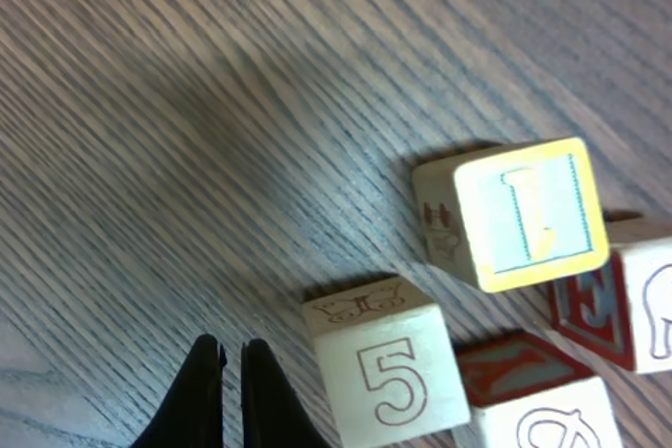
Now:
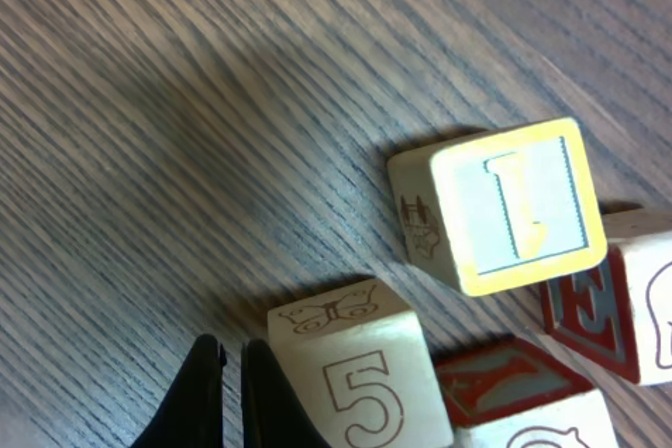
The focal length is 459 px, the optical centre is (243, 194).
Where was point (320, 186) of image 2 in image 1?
[350, 192]
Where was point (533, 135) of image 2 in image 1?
[544, 152]
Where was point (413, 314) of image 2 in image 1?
[437, 307]
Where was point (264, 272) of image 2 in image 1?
[298, 269]
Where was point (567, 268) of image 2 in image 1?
[573, 269]
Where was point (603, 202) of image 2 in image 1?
[607, 211]
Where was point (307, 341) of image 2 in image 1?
[343, 329]
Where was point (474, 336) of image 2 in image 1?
[487, 330]
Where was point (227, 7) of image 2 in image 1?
[269, 30]
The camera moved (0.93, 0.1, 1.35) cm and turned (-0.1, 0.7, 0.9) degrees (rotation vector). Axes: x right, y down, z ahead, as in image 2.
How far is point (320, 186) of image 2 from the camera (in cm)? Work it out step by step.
Match in image 1: (350, 192)
Lens distortion: small
With the camera's turn undone = (350, 192) rotated by (0.1, -0.7, -0.9) degrees = (344, 190)
Shift in x = 344 - 320 = 24 px
Pixels from centre = 344 - 243 = 101 px
Depth = (focal length × move right - pixels from centre × move ahead) / shift = (459 × 0.93 - 101 × 1.35) / 24 = (426.87 - 136.35) / 24 = 290.52 / 24 = 12.1 cm
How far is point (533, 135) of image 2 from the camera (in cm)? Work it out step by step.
Match in image 1: (544, 152)
Lens distortion: small
With the camera's turn undone = (544, 152) rotated by (0.1, -0.7, -0.9) degrees = (535, 147)
Shift in y = 147 - 135 = 12 px
Pixels from centre = 147 - 194 = -47 px
Depth = (focal length × move down - pixels from centre × move ahead) / shift = (459 × 0.1 - (-47) × 1.35) / 12 = (45.9 - (-63.45)) / 12 = 109.35 / 12 = 9.1 cm
